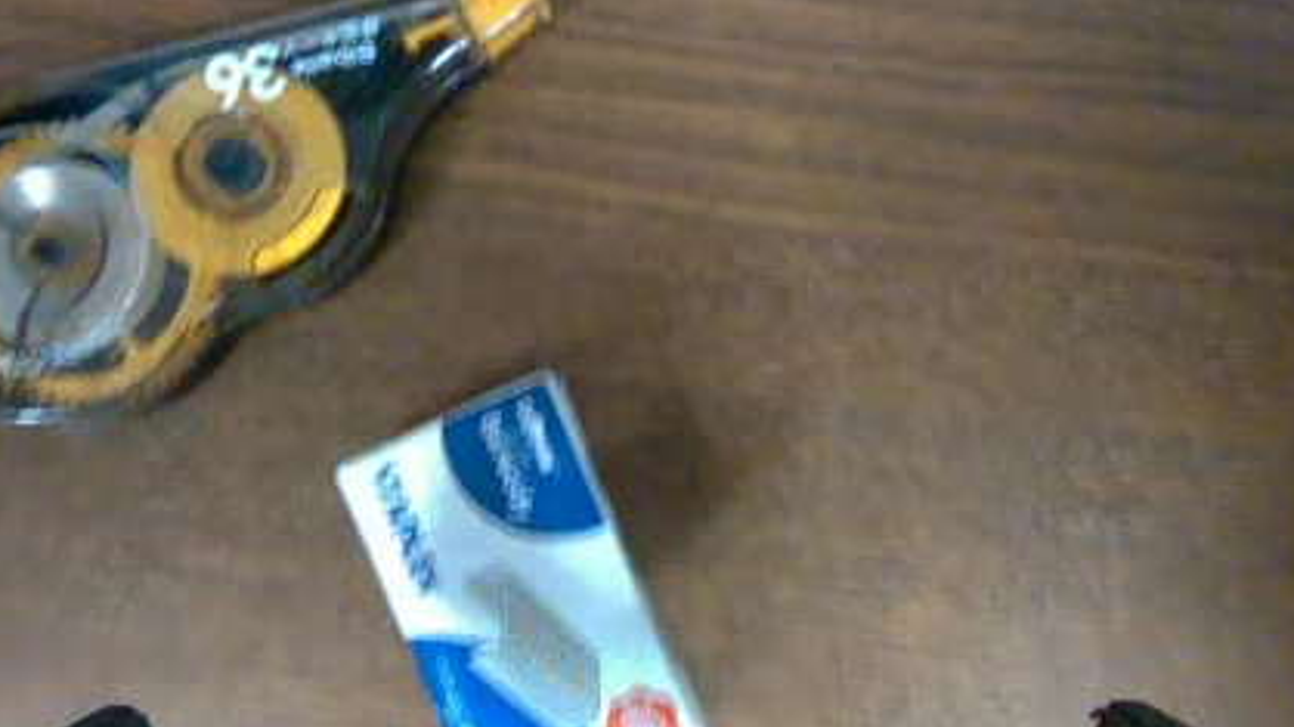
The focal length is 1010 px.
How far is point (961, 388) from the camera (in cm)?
14.3
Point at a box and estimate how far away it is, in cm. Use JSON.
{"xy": [561, 697], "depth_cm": 12.4}
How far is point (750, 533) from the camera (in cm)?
14.2
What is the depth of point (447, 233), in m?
0.146
